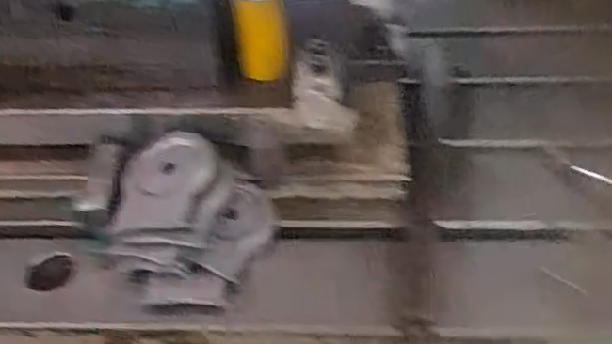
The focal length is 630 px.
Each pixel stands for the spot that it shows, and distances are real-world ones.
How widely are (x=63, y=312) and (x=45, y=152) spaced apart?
0.182m

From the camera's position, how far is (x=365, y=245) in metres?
0.685

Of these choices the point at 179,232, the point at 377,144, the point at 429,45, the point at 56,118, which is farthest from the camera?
the point at 429,45

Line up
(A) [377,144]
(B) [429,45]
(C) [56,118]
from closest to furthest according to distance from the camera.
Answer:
1. (C) [56,118]
2. (A) [377,144]
3. (B) [429,45]

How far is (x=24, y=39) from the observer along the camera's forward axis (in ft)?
2.123

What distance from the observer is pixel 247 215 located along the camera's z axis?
0.681 meters

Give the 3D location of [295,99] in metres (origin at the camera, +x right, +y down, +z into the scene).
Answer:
(-0.011, -0.071, 0.614)

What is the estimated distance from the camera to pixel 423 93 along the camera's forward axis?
0.853 m

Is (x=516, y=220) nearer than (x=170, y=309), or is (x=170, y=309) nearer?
(x=170, y=309)

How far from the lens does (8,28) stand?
642mm

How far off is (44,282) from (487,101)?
578mm

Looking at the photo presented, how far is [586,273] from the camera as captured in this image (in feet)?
2.071

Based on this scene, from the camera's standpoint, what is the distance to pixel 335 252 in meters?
0.675

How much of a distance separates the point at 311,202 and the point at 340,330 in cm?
15.8

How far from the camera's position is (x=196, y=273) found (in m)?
0.622

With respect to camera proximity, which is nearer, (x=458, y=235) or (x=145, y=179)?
(x=145, y=179)

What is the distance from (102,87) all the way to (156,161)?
0.113 m

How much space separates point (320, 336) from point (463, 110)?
1.215ft

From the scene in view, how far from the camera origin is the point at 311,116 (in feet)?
2.034

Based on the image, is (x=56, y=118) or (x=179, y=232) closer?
(x=179, y=232)

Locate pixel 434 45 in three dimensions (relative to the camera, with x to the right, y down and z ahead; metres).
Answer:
(0.192, -0.189, 0.947)

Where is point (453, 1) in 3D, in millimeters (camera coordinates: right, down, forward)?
(240, -279, 1033)

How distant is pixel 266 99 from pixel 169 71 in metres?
0.105
